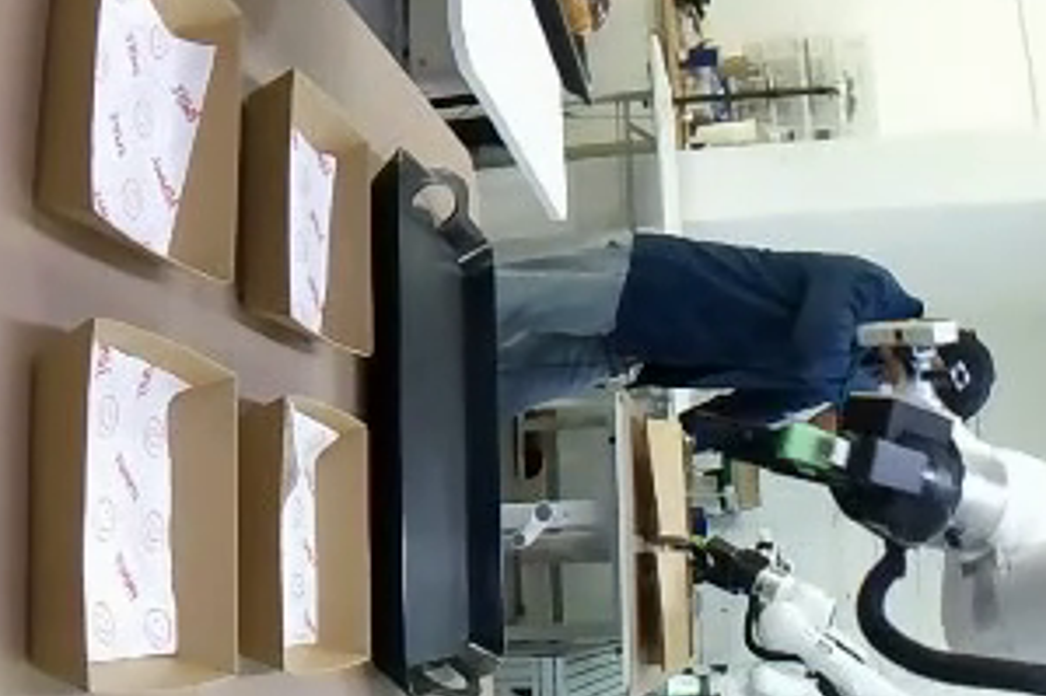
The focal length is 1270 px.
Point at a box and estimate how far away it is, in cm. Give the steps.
Pixel: (204, 417)
Edge pixels: (132, 327), (132, 690)
Apparent size = 690 - 327 = 363 px
Real size ≈ 15.7 cm
Depth = focal length × real size / apparent size = 1270 × 15.7 / 363 = 54.9 cm
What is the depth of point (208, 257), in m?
0.609
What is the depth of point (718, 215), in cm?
471.4
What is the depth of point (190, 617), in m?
0.580
